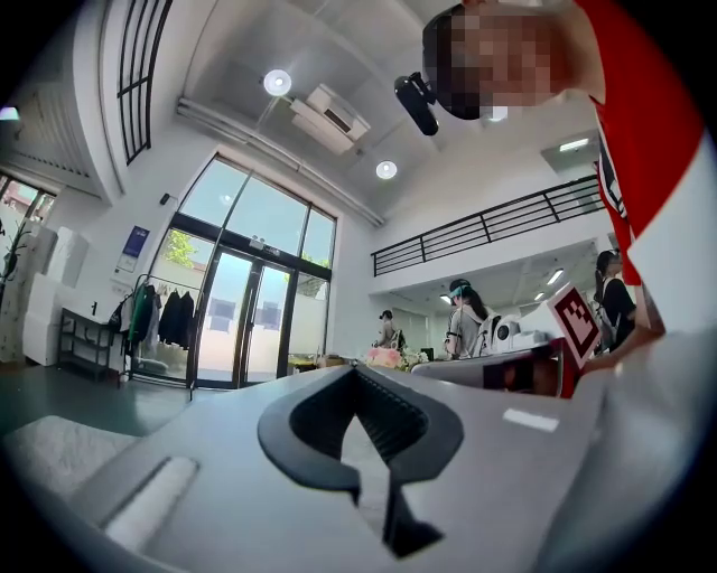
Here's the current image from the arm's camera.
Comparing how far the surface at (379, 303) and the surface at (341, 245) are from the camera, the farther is the surface at (379, 303).
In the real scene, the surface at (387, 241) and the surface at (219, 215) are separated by 13.9 ft, point to point.
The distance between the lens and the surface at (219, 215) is 8.2 ft.
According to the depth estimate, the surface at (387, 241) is 16.2 ft from the camera.
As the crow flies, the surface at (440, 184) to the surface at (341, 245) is 10.8 ft.
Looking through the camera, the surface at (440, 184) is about 13.2 ft away.
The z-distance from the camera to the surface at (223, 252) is 8.3 ft.
